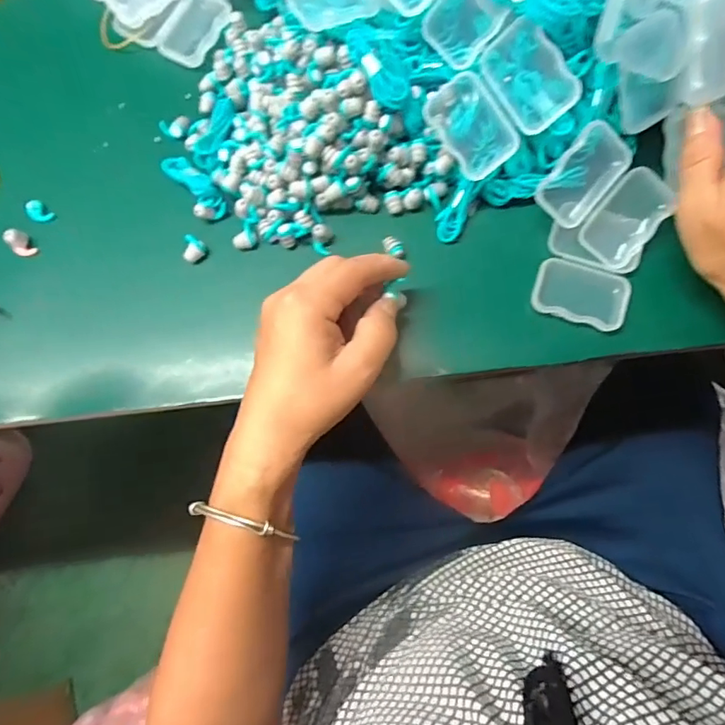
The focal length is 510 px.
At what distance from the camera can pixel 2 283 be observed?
1.149 feet

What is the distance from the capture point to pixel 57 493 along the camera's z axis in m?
1.01

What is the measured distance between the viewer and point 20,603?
3.218 feet

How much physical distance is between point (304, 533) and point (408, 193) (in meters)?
0.28

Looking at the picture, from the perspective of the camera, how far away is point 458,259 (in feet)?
1.13

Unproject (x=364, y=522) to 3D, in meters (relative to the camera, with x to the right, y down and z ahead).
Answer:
(0.002, 0.143, 0.451)

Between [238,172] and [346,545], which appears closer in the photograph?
[238,172]

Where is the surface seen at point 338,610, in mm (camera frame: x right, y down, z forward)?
(-20, 208, 420)

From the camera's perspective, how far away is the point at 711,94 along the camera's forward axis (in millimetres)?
273

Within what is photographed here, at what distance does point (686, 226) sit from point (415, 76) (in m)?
0.18

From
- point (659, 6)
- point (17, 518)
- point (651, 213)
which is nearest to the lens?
point (659, 6)

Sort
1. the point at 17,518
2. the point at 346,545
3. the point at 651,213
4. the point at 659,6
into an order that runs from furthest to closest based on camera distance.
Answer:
1. the point at 17,518
2. the point at 346,545
3. the point at 651,213
4. the point at 659,6

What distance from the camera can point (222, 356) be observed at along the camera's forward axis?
0.33m

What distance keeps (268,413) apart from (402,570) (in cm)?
26.9

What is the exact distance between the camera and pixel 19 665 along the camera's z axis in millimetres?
975

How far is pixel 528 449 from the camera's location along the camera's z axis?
0.54m

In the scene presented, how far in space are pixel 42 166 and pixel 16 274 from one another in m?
0.08

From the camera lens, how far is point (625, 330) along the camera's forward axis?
32.0cm

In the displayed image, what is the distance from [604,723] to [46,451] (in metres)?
1.08

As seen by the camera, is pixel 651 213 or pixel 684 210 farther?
pixel 651 213

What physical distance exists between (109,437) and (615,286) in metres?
1.02

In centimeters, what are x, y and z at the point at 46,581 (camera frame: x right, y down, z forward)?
(-61.4, 42.7, 98.9)

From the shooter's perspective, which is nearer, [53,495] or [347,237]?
[347,237]
